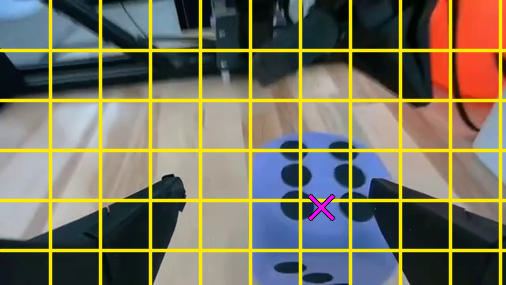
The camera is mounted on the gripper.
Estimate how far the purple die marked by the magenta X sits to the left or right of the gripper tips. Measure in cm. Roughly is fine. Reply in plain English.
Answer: The sideways correction needed to align the end effector with the purple die marked by the magenta X is 2cm right.
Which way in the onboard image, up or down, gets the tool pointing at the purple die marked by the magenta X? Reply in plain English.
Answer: In the wrist camera frame, the gripper points at the purple die marked by the magenta X by going down.
